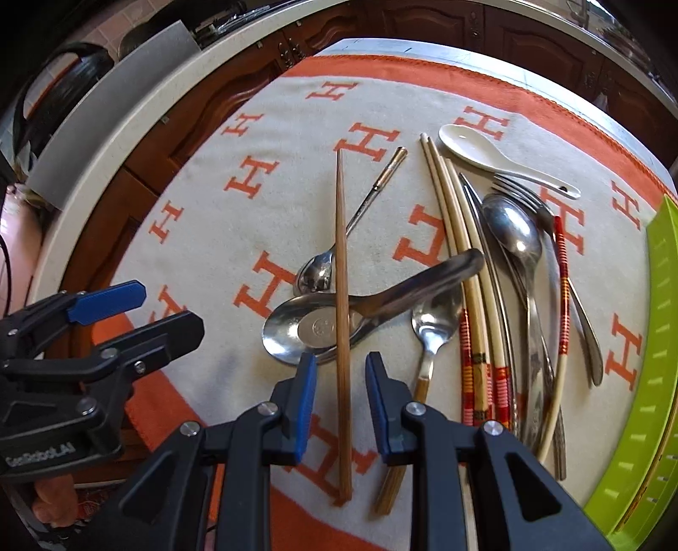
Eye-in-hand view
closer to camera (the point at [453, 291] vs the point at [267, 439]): the point at [267, 439]
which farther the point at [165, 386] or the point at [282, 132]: the point at [282, 132]
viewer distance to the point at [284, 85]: 26.9 centimeters
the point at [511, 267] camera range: 13.3 centimeters
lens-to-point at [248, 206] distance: 20.0 centimeters
